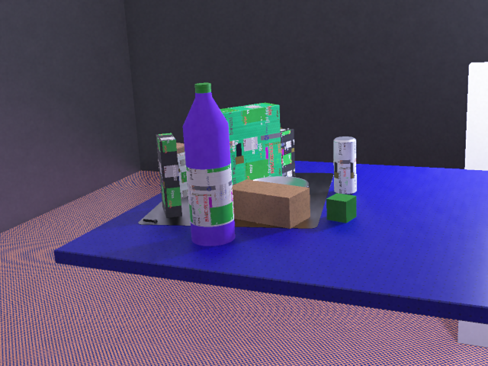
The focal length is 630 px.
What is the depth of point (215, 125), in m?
1.187
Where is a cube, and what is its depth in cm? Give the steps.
Location: (341, 207)
Edge pixels: (326, 208), (356, 208)
Apparent span = 356 - 326 = 30 px
Real span: about 6.4 cm
Distance = focal length * real span / apparent span = 630 * 6.4 / 30 = 134.4 cm
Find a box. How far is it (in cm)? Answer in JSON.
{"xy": [271, 203], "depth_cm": 132.1}
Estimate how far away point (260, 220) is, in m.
1.350
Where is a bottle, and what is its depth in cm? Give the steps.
Location: (208, 171)
Edge pixels: (202, 83), (213, 246)
Apparent span = sqrt((213 - 202)^2 + (246 - 83)^2) = 163 px
Real span: about 31.5 cm
Distance = focal length * real span / apparent span = 630 * 31.5 / 163 = 121.7 cm
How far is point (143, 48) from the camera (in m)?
5.360
